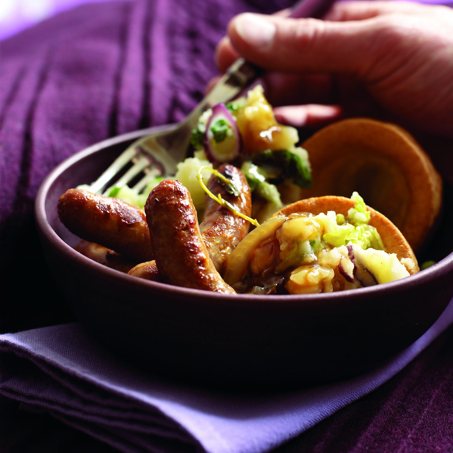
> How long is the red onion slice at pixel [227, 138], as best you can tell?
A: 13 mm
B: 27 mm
B
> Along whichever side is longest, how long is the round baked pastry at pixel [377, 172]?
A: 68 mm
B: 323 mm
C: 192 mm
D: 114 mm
A
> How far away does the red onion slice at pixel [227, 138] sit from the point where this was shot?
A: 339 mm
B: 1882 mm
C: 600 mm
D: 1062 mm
A
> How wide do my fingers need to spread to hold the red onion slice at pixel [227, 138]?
16 mm.
